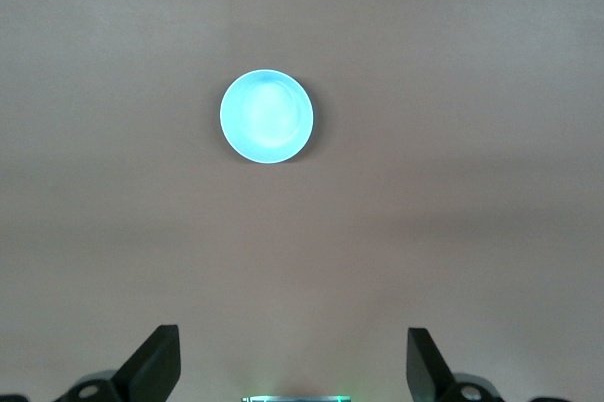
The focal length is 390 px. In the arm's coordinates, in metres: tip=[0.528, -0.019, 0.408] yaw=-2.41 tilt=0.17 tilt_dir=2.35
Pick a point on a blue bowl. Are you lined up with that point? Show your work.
Blue bowl: at (265, 108)
Spot straight below the gripper: (309, 156)
Gap right in the picture ≈ -0.060 m
Gap up in the picture ≈ 0.070 m
Picture right, in the arm's axes = (cos(yaw), sin(yaw)) = (cos(-2.41), sin(-2.41)) = (-0.744, -0.668)
Picture up, in the arm's axes = (-sin(yaw), cos(yaw)) = (0.668, -0.744)
Move = gap right × picture right + gap up × picture up = -0.060 × (-0.744, -0.668) + 0.070 × (0.668, -0.744) = (0.091, -0.012) m
Goal = tip + move = (0.528, -0.019) + (0.091, -0.012) = (0.619, -0.031) m
Distance to move = √(0.091² + (-0.012)²) = 0.092 m
Lined up (within 0.02 m)? 0.092 ≥ 0.02, so no
